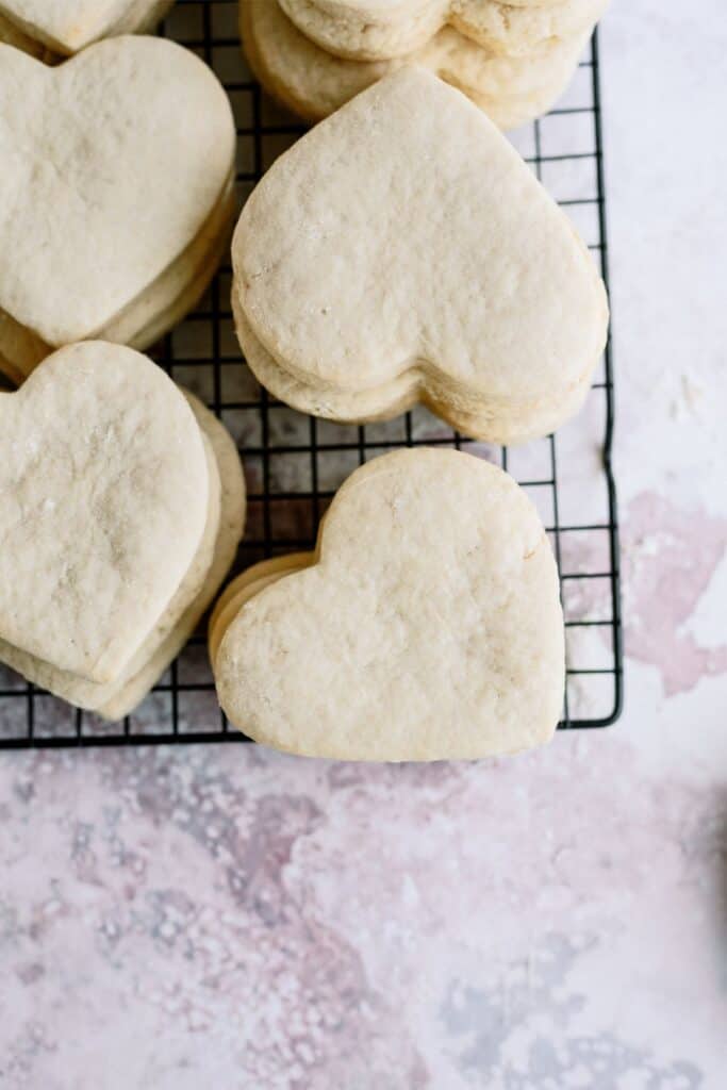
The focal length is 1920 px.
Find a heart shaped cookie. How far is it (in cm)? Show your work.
Location: (415, 271)
Endpoints: (265, 177), (589, 382)
Apparent size = sqrt((589 - 265)^2 + (382 - 177)^2) = 383 px
Actual size ≈ 7.6 cm
Depth = focal length * actual size / apparent size = 1920 * 7.6 / 383 = 38.1 cm
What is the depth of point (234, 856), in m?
0.43
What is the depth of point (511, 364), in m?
0.38
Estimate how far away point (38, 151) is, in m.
0.40
